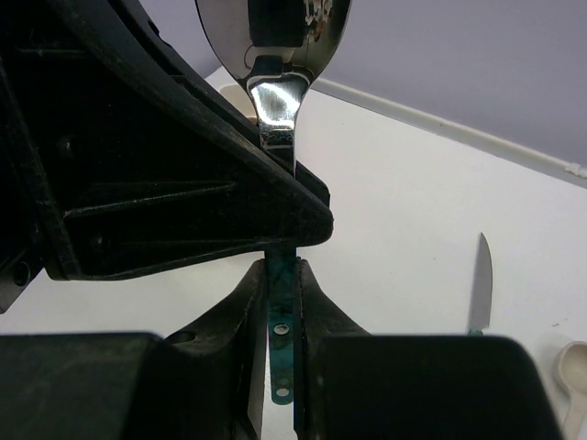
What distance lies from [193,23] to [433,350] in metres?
0.722

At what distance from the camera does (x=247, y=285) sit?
11.5 cm

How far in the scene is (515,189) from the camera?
1.465 feet

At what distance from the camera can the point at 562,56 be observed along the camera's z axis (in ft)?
1.318

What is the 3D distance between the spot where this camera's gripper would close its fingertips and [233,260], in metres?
0.296

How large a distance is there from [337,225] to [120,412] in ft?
1.376

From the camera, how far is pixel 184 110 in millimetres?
91

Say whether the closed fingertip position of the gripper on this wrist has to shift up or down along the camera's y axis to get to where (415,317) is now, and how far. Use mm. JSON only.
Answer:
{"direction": "down", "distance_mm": 77}

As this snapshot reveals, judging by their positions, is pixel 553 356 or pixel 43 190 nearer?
pixel 43 190

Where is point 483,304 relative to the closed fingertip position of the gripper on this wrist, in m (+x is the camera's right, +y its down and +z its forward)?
(0.197, 0.064, 0.217)

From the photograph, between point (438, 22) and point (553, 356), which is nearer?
point (553, 356)

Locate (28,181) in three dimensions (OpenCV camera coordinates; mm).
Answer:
(-67, -10, 89)

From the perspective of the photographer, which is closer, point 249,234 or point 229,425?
point 229,425

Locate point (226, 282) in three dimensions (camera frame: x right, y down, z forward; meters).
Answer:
(-0.080, 0.069, 0.419)

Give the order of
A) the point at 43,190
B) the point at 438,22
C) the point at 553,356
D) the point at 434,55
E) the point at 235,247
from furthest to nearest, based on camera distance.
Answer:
the point at 434,55, the point at 438,22, the point at 553,356, the point at 235,247, the point at 43,190

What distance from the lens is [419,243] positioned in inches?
16.46

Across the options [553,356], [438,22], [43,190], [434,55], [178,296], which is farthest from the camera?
[434,55]

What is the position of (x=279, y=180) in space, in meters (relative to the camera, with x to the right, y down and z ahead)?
(-0.005, -0.013, 0.108)

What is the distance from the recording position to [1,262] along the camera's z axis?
9.0cm

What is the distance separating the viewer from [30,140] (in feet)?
0.279

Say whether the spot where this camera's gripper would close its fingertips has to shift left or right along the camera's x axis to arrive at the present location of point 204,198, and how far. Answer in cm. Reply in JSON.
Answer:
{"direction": "left", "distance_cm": 2.2}

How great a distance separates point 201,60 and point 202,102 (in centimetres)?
64.6

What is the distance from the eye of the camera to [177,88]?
0.301ft

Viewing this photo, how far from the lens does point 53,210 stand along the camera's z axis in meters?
0.094

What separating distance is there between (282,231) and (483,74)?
1.573 ft

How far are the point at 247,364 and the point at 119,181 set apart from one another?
0.199 ft

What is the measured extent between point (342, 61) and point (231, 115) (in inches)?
22.48
